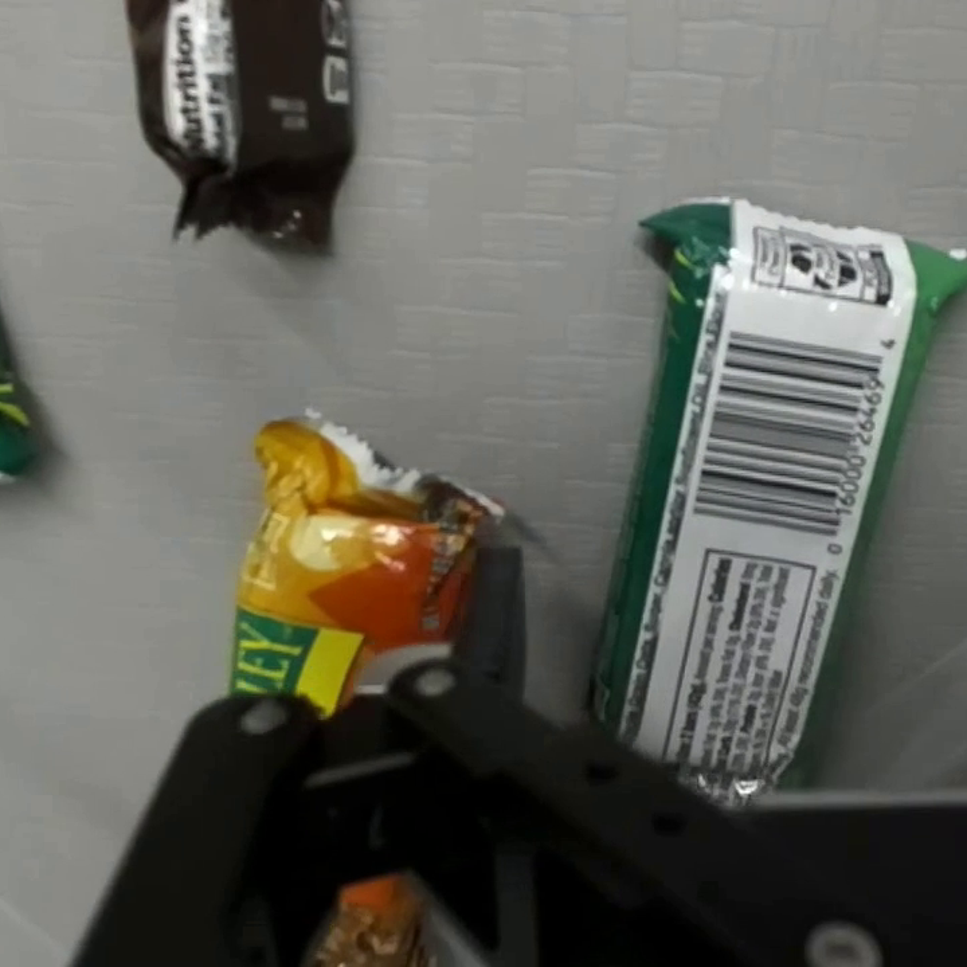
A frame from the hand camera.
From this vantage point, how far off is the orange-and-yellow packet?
Approximately 16.9 cm.
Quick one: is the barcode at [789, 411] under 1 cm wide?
No.
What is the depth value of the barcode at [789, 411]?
Depth: 16.0 cm.
